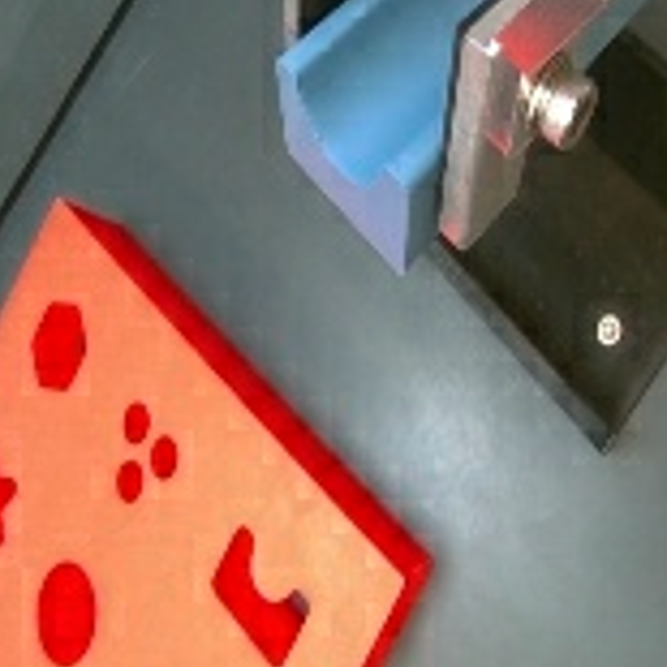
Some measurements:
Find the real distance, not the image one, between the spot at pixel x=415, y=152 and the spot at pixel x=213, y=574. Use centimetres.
~21 cm.
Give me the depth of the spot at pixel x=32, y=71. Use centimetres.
~40 cm.
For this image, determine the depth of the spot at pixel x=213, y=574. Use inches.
~12 in.
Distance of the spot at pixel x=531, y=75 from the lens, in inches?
~4 in.
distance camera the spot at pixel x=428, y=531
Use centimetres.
~31 cm.
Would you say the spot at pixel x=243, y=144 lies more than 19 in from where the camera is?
No.
